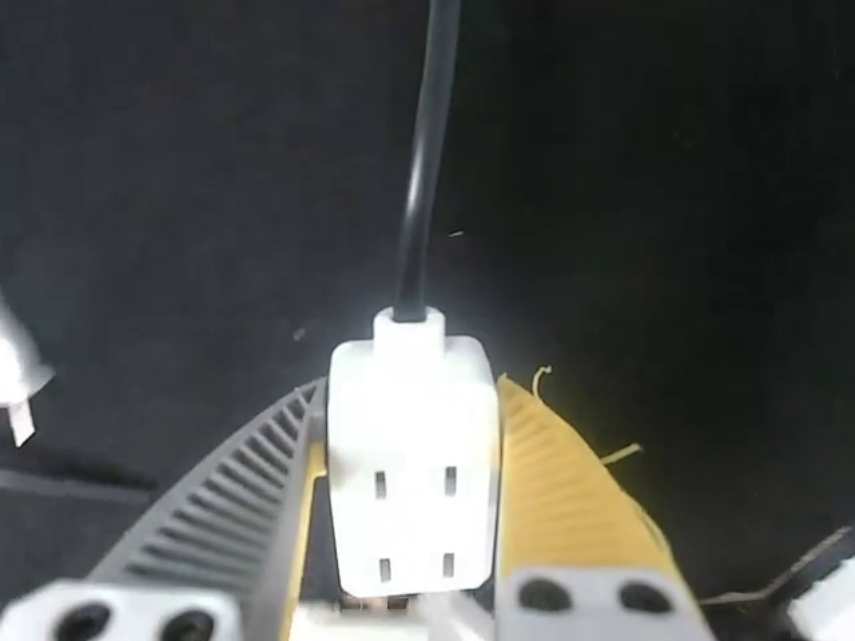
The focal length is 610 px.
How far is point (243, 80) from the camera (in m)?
0.14
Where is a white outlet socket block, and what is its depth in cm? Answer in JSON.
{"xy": [414, 399], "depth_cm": 11.2}
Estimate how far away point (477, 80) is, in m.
0.14
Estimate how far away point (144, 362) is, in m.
0.17
